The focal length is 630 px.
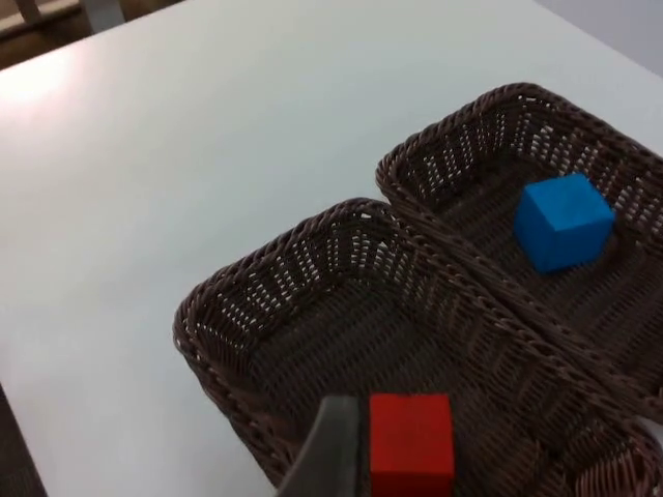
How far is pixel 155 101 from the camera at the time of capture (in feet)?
2.204

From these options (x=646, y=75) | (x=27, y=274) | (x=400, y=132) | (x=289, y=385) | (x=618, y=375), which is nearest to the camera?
(x=618, y=375)

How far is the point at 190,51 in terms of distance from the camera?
2.380 ft

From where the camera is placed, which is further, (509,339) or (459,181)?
(459,181)

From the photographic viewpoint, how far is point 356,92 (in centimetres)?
67.2

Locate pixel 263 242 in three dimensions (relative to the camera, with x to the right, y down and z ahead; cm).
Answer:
(-5.8, -2.1, 55.0)

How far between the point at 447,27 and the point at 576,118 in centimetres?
26.8

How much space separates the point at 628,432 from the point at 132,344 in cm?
35.0

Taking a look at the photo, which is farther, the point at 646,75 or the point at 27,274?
the point at 646,75

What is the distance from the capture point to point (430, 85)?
26.61 inches

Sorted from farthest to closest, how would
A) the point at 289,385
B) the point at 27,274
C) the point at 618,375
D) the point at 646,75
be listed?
1. the point at 646,75
2. the point at 27,274
3. the point at 289,385
4. the point at 618,375

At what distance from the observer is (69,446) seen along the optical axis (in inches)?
17.45

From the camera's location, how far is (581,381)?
0.393 metres

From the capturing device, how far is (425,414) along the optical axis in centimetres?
38.5

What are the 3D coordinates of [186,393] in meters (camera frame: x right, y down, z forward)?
(-0.105, 0.094, 0.465)

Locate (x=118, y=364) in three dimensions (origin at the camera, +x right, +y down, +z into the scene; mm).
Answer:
(-160, 75, 481)

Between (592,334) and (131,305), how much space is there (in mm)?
357

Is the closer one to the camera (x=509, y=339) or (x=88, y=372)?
(x=509, y=339)

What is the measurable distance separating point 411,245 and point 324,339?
3.77 inches

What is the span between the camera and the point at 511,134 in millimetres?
571

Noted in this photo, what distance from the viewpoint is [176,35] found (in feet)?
2.443

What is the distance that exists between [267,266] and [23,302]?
213mm

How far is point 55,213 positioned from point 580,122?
1.530ft
